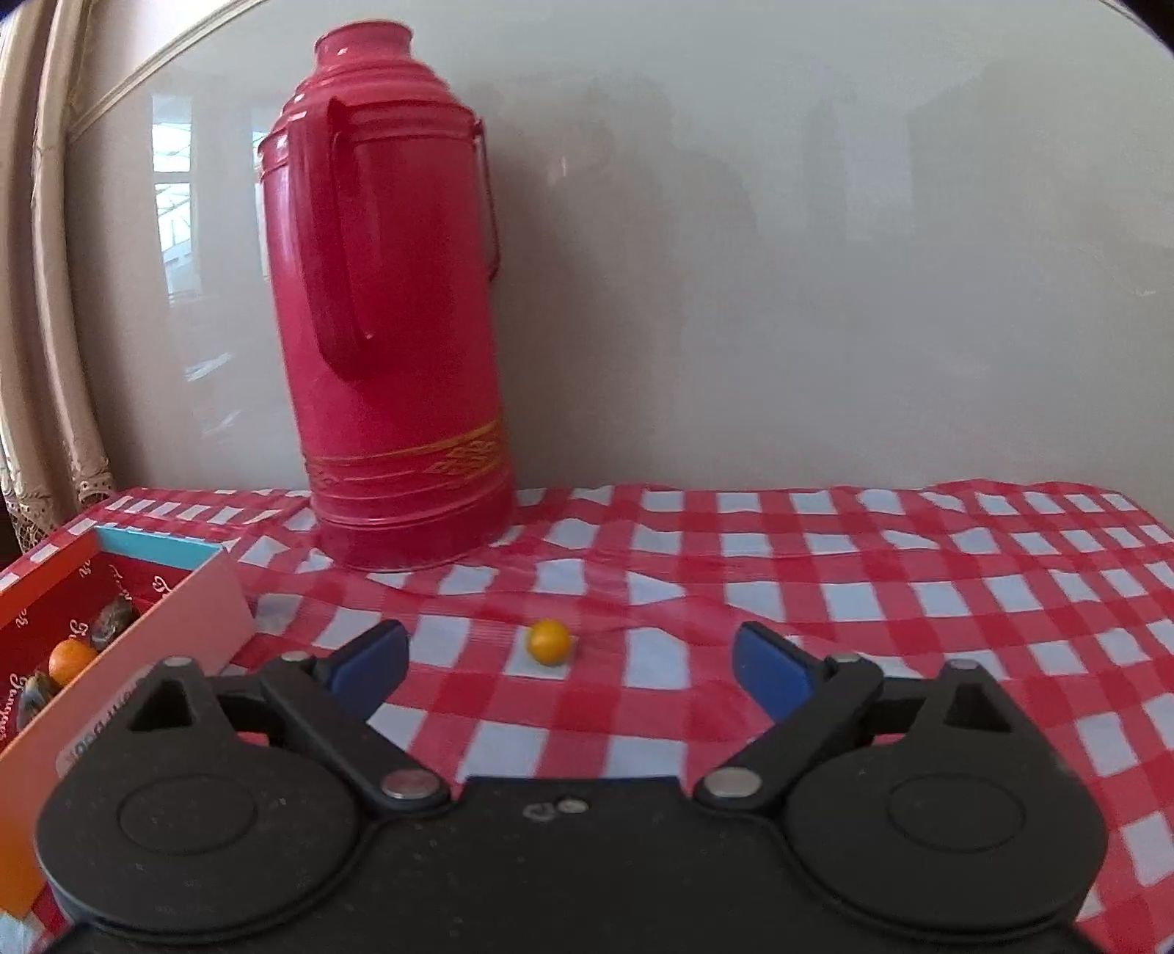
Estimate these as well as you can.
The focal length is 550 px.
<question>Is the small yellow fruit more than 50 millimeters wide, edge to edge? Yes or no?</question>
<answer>no</answer>
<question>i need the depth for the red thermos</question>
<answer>281 millimeters or so.</answer>
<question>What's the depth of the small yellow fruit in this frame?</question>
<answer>The depth is 243 millimeters.</answer>
